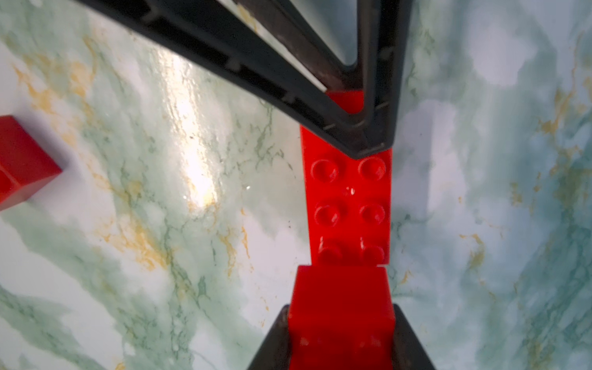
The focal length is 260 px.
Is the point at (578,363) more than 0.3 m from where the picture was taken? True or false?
false

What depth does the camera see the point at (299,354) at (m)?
0.080 m

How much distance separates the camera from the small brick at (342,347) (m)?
0.077 m

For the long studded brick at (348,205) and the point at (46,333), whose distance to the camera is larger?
the point at (46,333)

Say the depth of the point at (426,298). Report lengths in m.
0.151 m

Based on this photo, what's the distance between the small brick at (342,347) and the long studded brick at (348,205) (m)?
0.041 m

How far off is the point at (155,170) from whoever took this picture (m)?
0.144 m

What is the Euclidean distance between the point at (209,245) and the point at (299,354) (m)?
0.092 m

